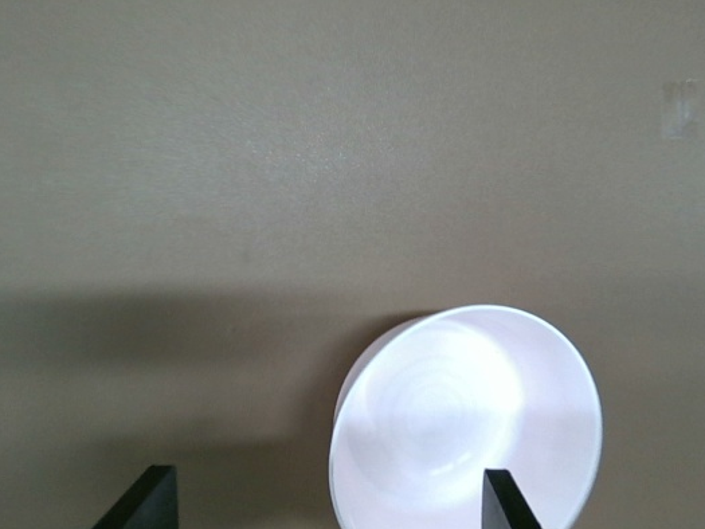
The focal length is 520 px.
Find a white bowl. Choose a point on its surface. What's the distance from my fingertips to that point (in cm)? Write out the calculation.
Where the fingertips would meet: at (331, 479), depth ≈ 16.4 cm
White bowl: at (465, 391), depth ≈ 24.4 cm
Ahead = object depth - fingertip depth = 24.4 - 16.4 = 8.0 cm
Right of the fingertips ≈ 5.8 cm
Down from the fingertips ≈ -1.1 cm
Total distance = sqrt(ahead^2 + right^2 + down^2) = sqrt(8.0^2 + 5.8^2 + (-1.1)^2) = 9.9 cm
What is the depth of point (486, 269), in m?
0.243
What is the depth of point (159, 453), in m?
0.215
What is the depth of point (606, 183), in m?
0.255
